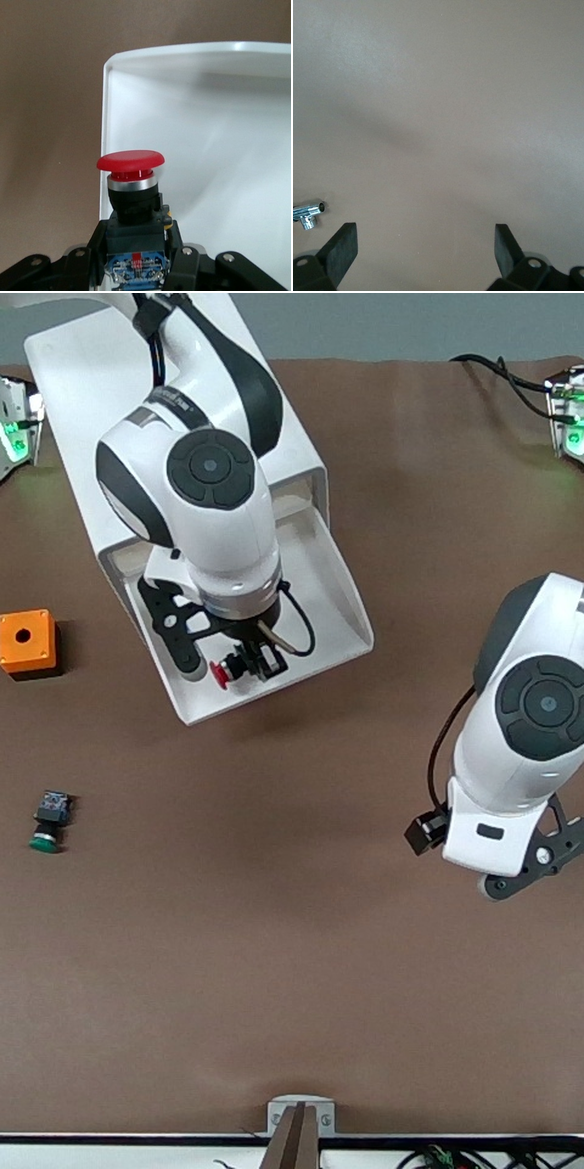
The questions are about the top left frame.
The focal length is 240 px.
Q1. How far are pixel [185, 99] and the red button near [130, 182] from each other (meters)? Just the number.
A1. 0.119

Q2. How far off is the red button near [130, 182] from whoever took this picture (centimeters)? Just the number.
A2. 12.6

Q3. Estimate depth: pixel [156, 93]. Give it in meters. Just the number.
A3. 0.203

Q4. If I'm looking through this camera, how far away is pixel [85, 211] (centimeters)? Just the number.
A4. 35.2

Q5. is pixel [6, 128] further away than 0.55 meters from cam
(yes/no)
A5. No.

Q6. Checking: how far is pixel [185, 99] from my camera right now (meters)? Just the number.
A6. 0.216

